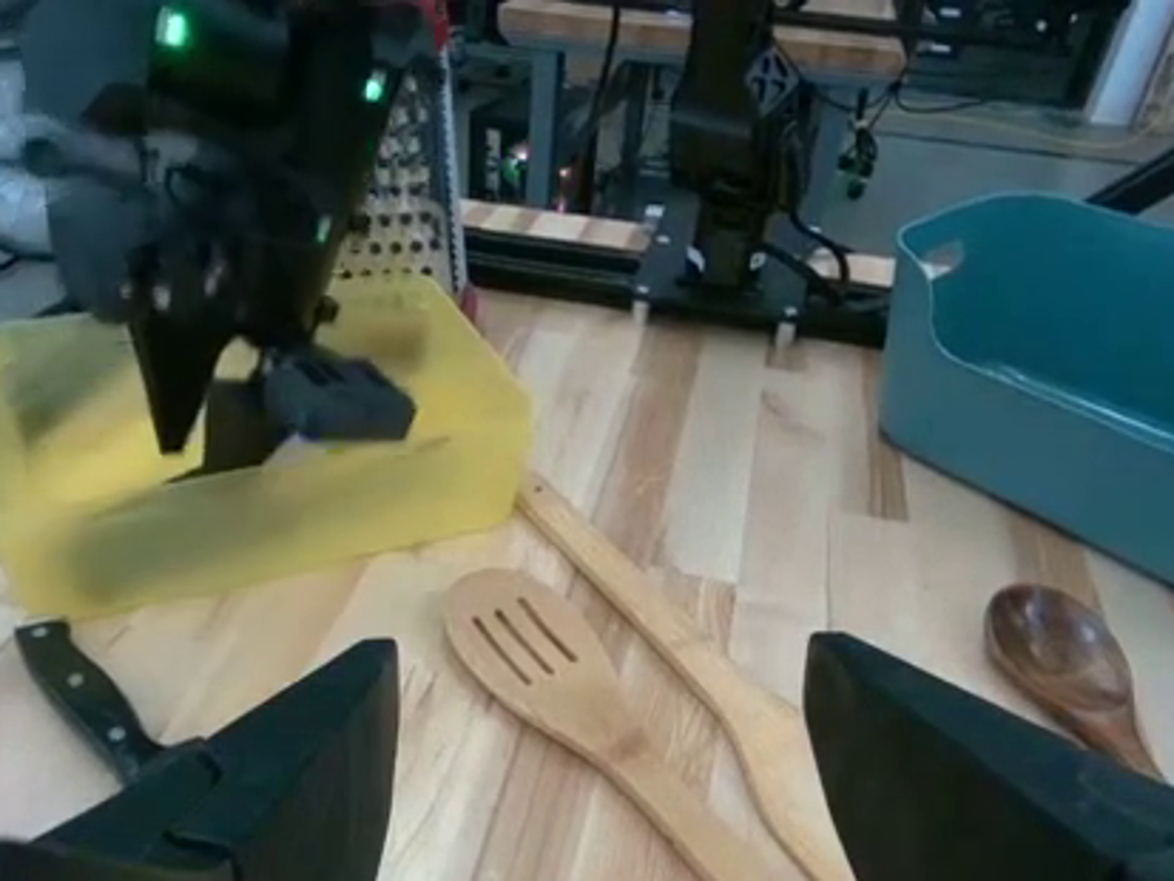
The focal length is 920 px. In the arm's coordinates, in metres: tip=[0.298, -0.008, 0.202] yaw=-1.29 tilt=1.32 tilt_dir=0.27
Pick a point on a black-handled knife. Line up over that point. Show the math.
Black-handled knife: pixel (81, 686)
Where the gripper would land: below the image
Gap right in the image: about -0.182 m
Gap up in the image: about 0.187 m
Image right, in the arm's axes = (cos(yaw), sin(yaw)) = (cos(-1.29), sin(-1.29)) = (0.277, -0.961)
Image up, in the arm's axes = (-sin(yaw), cos(yaw)) = (0.961, 0.277)
Move = gap right * image right + gap up * image up = -0.182 * (0.277, -0.961) + 0.187 * (0.961, 0.277) = (0.129, 0.227) m
Target = tip + move = (0.298, -0.008) + (0.129, 0.227) = (0.427, 0.219) m
Length of the move = sqrt(0.129^2 + 0.227^2) = 0.261 m
Lined up before moving (within 0.02 m)? 0.261 >= 0.02, so no
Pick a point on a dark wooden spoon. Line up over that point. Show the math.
Dark wooden spoon: pixel (1053, 649)
Where the gripper would land: below the image
Gap right in the image: about 0.230 m
Gap up in the image: about 0.223 m
Image right, in the arm's axes = (cos(yaw), sin(yaw)) = (cos(-1.29), sin(-1.29)) = (0.277, -0.961)
Image up, in the arm's axes = (-sin(yaw), cos(yaw)) = (0.961, 0.277)
Move = gap right * image right + gap up * image up = 0.230 * (0.277, -0.961) + 0.223 * (0.961, 0.277) = (0.278, -0.159) m
Target = tip + move = (0.298, -0.008) + (0.278, -0.159) = (0.576, -0.167) m
Length of the move = sqrt(0.278^2 + (-0.159)^2) = 0.320 m
Lined up before moving (within 0.02 m)? 0.320 >= 0.02, so no
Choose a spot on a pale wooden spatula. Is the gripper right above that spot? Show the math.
Pale wooden spatula: pixel (521, 638)
Where the gripper would land: below the image
Gap right in the image: about -0.005 m
Gap up in the image: about 0.234 m
Image right, in the arm's axes = (cos(yaw), sin(yaw)) = (cos(-1.29), sin(-1.29)) = (0.277, -0.961)
Image up, in the arm's axes = (-sin(yaw), cos(yaw)) = (0.961, 0.277)
Move = gap right * image right + gap up * image up = -0.005 * (0.277, -0.961) + 0.234 * (0.961, 0.277) = (0.223, 0.070) m
Target = tip + move = (0.298, -0.008) + (0.223, 0.070) = (0.521, 0.062) m
Length of the move = sqrt(0.223^2 + 0.070^2) = 0.234 m
Lined up (within 0.02 m)? 0.234 >= 0.02, so no
